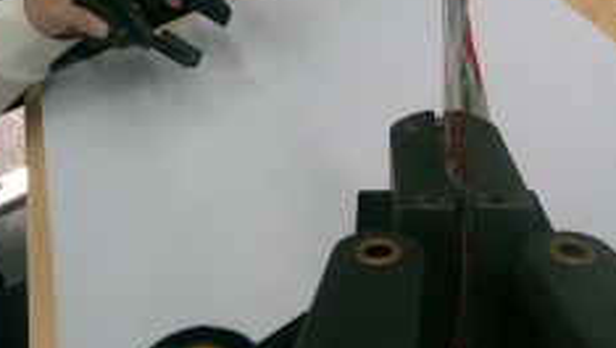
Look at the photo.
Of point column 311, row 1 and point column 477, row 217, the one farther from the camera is point column 311, row 1.
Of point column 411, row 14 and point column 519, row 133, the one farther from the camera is point column 411, row 14.
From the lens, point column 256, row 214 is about 47cm away.
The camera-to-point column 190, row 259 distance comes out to 46cm.
